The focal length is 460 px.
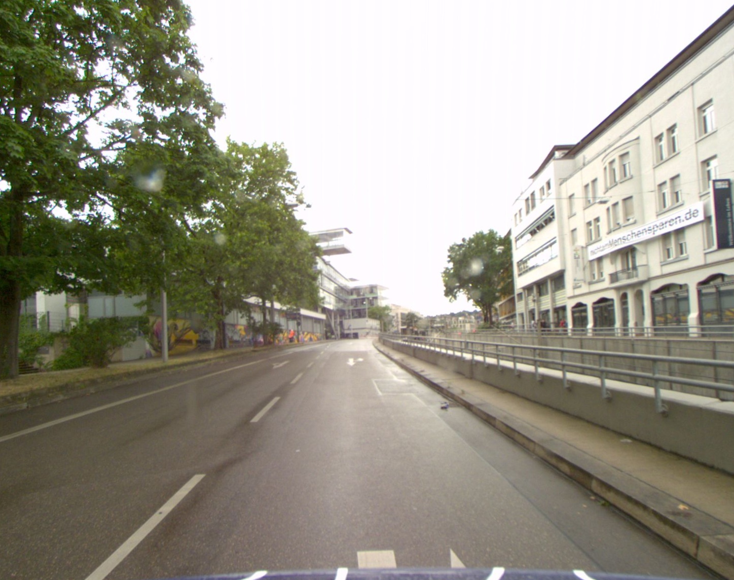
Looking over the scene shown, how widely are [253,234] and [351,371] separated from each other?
37.9 ft

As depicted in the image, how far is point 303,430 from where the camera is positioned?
7641 millimetres

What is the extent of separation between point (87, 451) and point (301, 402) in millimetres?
4861

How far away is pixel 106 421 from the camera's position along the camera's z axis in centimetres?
905

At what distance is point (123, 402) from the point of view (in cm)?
1171

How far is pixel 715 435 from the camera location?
13.3 ft

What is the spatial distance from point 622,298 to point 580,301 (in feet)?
21.8

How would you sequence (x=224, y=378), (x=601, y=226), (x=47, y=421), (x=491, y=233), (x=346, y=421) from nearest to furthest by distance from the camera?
(x=346, y=421), (x=47, y=421), (x=224, y=378), (x=601, y=226), (x=491, y=233)

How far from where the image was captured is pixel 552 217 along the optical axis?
2014 inches

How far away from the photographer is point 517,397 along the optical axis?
28.6ft

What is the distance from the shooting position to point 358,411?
935cm

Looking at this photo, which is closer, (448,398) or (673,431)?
(673,431)

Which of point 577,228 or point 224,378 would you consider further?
point 577,228

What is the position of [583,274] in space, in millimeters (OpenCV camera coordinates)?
(19785, -1222, 44115)

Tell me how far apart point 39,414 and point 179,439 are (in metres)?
5.42

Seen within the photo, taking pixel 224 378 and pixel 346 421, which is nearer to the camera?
pixel 346 421

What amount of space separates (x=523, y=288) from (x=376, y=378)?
2024 inches

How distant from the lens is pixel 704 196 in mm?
30408

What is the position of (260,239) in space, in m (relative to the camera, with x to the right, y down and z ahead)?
(-6.00, -2.69, 25.61)

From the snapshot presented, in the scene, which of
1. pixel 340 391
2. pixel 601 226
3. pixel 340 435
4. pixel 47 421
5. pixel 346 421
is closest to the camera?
pixel 340 435

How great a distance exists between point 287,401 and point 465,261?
7190 centimetres

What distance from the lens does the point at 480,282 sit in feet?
264

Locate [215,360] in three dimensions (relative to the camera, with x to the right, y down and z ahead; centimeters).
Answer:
(-863, 404, 2530)
